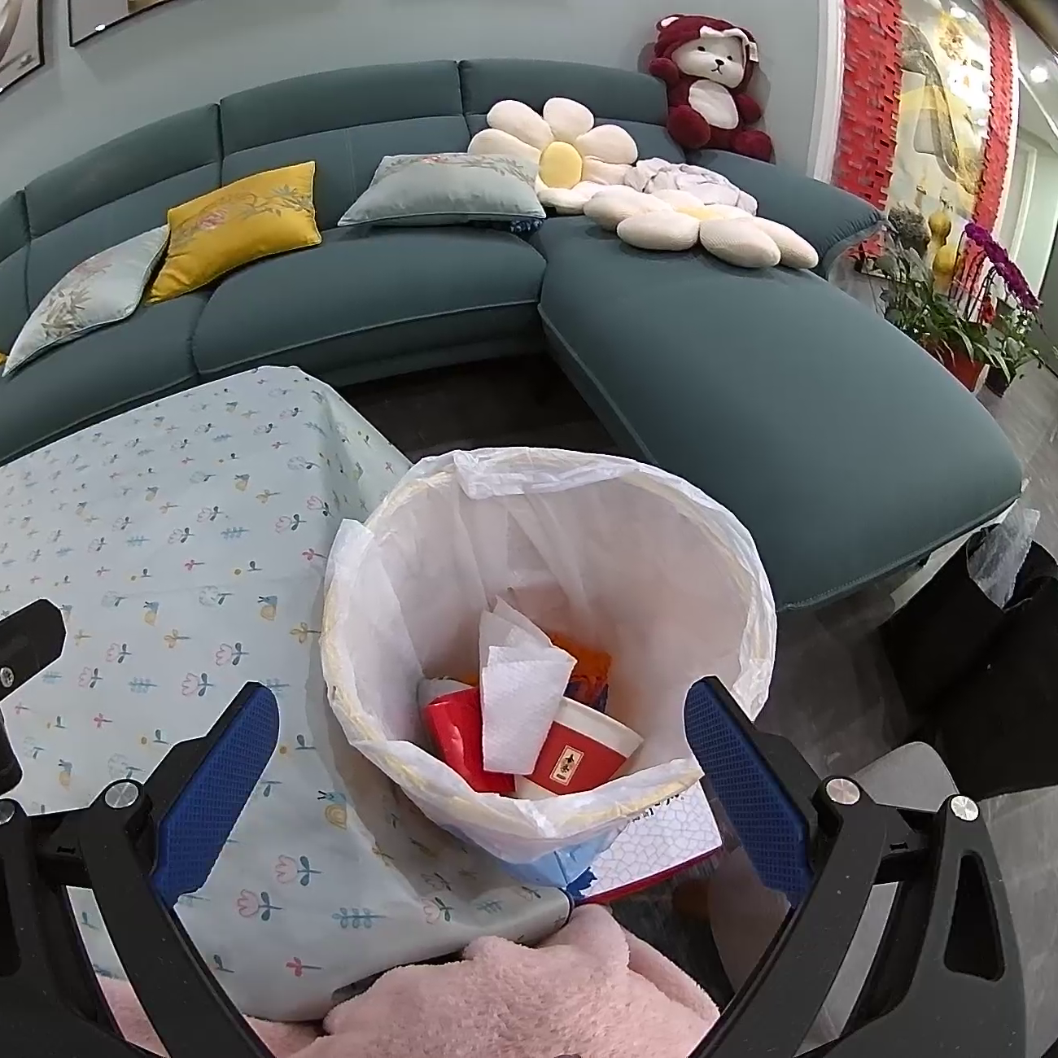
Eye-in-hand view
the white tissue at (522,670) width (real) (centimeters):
6.0
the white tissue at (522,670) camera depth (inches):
13.7
